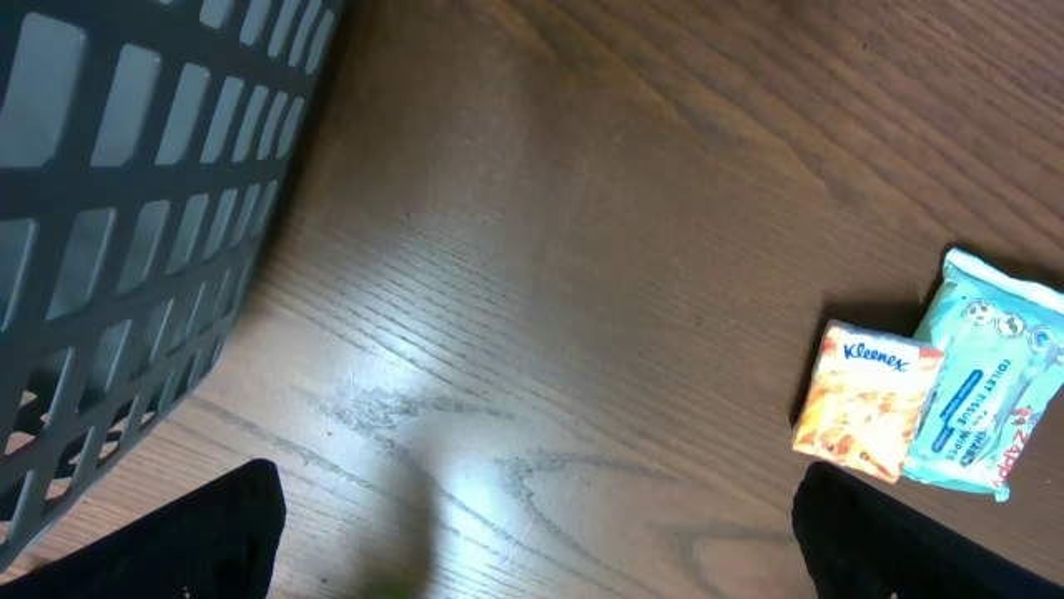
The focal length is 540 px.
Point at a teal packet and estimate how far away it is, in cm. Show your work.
Location: (991, 323)
Opposite edges: (940, 484), (1020, 280)
Size in the image = sqrt((1020 - 940)^2 + (484 - 280)^2) = 219 px
Actual size: about 12.0 cm
Depth = focal length * actual size / size in the image = 540 * 12.0 / 219 = 29.6 cm
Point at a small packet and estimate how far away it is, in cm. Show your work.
Location: (876, 368)
Opposite edges: (812, 381), (918, 416)
Size in the image = sqrt((918 - 812)^2 + (416 - 381)^2) = 112 px
Actual size: about 5.8 cm
Depth = focal length * actual size / size in the image = 540 * 5.8 / 112 = 28.0 cm
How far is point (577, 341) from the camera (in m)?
0.303
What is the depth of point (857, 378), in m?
0.283
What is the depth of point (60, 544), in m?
0.322
